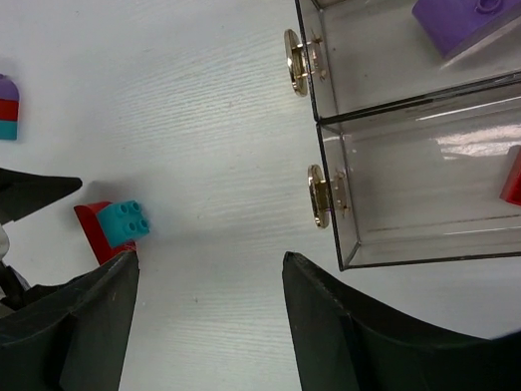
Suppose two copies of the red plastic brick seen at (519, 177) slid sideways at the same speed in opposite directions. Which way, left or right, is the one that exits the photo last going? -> left
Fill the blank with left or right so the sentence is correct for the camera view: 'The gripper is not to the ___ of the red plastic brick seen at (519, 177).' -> right
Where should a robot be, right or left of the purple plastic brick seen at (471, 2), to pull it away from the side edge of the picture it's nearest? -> left
